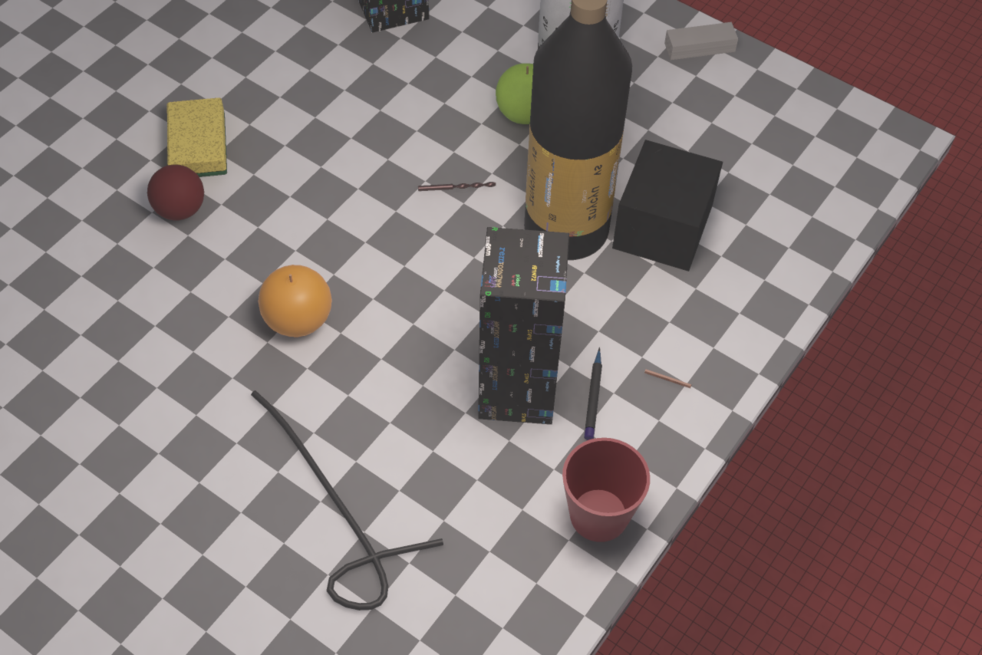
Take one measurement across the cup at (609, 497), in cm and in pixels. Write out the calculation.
Real span ≈ 8.6 cm
Endpoints: (598, 438), (617, 535)
Apparent span = √((617 − 598)² + (535 − 438)²) = 99 px
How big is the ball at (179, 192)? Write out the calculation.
Real span ≈ 5.5 cm
Endpoints: (147, 192), (203, 192)
Apparent span = 203 − 147 = 56 px
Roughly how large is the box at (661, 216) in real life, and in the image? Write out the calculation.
Real span ≈ 11.3 cm
Endpoints: (649, 259), (681, 150)
Apparent span = √((681 − 649)² + (259 − 150)²) = 114 px
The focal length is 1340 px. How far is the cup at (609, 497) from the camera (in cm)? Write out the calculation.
Depth = focal length × real span / apparent span = 1340 × 8.6 / 99 = 116.4 cm
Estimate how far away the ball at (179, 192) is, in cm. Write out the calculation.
Depth = focal length × real span / apparent span = 1340 × 5.5 / 56 = 131.6 cm
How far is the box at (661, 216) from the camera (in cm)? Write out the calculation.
Depth = focal length × real span / apparent span = 1340 × 11.3 / 114 = 132.8 cm
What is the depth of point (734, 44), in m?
1.512
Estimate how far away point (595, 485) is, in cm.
120.3
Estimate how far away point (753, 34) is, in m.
2.664
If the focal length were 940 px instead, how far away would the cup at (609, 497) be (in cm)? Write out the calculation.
Depth = focal length × real span / apparent span = 940 × 8.6 / 99 = 81.7 cm
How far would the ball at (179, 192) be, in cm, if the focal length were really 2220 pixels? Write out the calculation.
Depth = focal length × real span / apparent span = 2220 × 5.5 / 56 = 218.0 cm
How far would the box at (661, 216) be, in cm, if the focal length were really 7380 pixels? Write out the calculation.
Depth = focal length × real span / apparent span = 7380 × 11.3 / 114 = 731.5 cm
